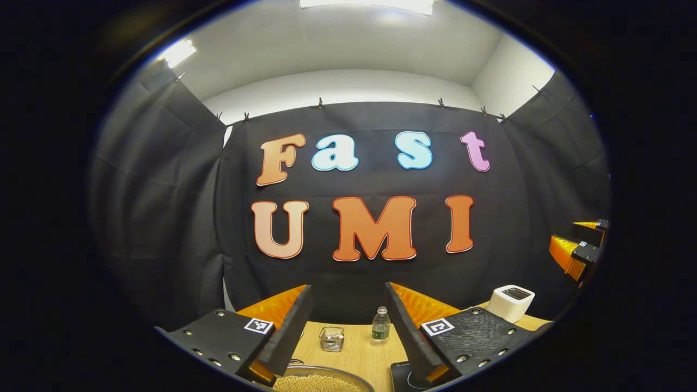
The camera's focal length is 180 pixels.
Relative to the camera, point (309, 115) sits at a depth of 29.3 inches.
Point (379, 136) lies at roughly 26.6 inches from the camera.
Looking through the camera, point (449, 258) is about 20.1 inches away.
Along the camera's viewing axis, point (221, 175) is 28.2 inches out.
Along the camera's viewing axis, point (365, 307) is 21.2 inches out.
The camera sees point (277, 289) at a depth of 23.4 inches.
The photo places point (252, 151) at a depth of 29.0 inches.
